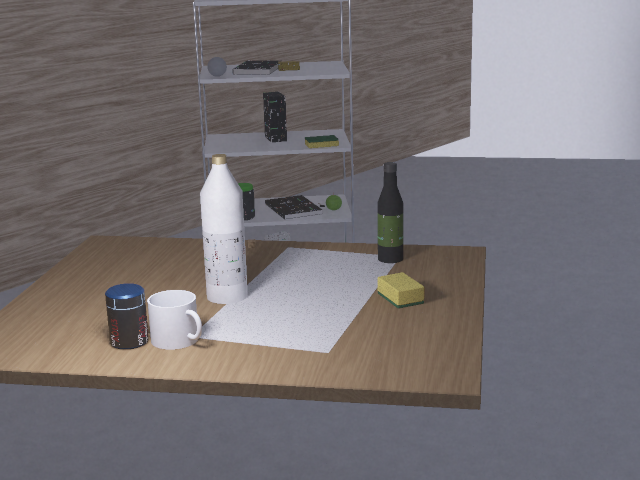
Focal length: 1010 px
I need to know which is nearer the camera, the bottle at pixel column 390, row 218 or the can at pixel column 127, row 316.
the can
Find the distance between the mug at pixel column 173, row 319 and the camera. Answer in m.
1.90 meters
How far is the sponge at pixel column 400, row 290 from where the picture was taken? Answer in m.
2.08 meters
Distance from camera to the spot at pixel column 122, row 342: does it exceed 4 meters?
no
